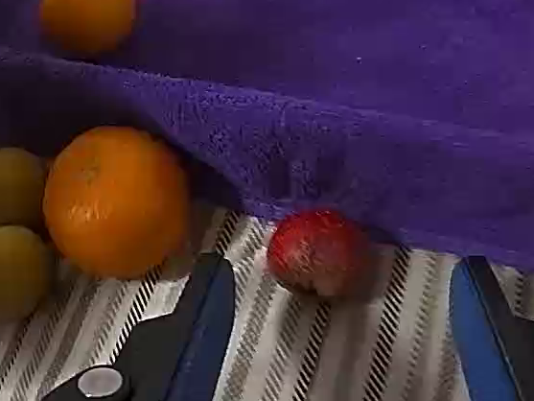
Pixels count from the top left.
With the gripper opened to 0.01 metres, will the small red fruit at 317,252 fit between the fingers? No.
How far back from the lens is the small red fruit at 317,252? About 13.0 centimetres.
